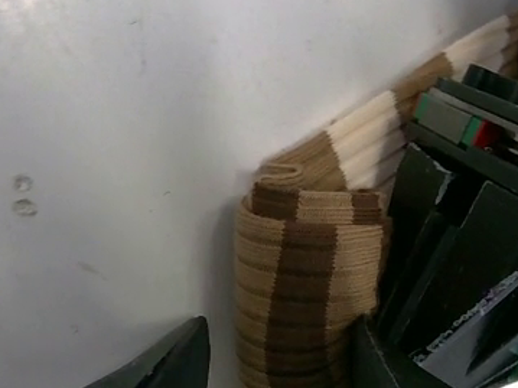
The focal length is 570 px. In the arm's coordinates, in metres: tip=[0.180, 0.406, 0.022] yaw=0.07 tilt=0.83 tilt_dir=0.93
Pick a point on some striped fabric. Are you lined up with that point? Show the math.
Striped fabric: at (312, 227)
Going straight down, the gripper lands at: (277, 331)
Offset right in the image ≈ 0.002 m
Offset up in the image ≈ 0.030 m
Image right, in the arm's axes = (cos(yaw), sin(yaw)) = (cos(0.07), sin(0.07)) = (0.998, 0.070)
Image up, in the arm's axes = (-sin(yaw), cos(yaw)) = (-0.070, 0.998)
Move = offset right * image right + offset up * image up = 0.002 * (0.998, 0.070) + 0.030 * (-0.070, 0.998) = (0.000, 0.030) m
Goal = tip + move = (0.180, 0.406) + (0.000, 0.030) = (0.180, 0.436) m
Length of the move = sqrt(0.000^2 + 0.030^2) = 0.030 m
Lined up (within 0.02 m)? 0.030 >= 0.02, so no
